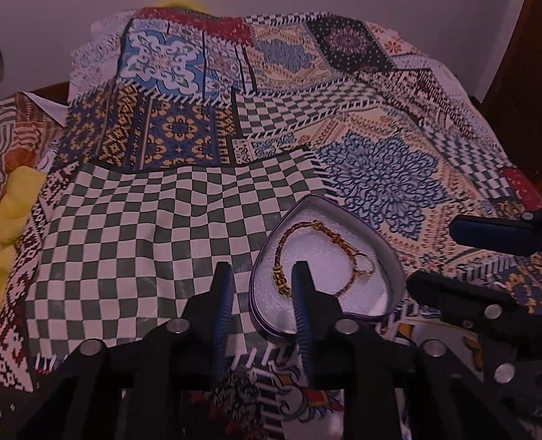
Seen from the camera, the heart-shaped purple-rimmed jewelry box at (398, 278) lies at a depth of 18.0 cm.
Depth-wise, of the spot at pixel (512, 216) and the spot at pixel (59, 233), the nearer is the spot at pixel (59, 233).
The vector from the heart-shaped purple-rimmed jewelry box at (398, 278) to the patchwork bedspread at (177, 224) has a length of 17.0 cm.
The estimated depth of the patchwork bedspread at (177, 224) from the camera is 22.5 cm.
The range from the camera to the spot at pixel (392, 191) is 25.7 cm.
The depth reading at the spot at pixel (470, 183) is 26.4 cm.
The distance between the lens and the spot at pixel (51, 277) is 17.1 cm.
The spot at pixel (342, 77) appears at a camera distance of 47.0 cm.
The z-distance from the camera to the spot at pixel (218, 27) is 49.4 cm.
